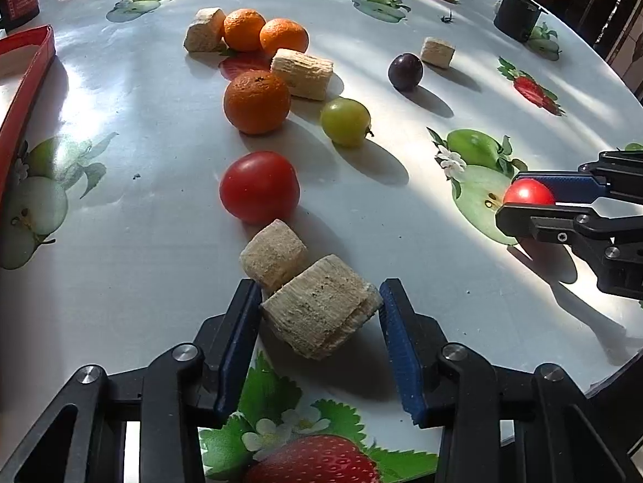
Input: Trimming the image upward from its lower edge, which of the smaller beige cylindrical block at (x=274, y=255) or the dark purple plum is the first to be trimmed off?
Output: the smaller beige cylindrical block
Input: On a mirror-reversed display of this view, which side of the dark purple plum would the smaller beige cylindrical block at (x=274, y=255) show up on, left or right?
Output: right
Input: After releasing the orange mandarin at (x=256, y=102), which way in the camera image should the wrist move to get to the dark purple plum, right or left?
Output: right
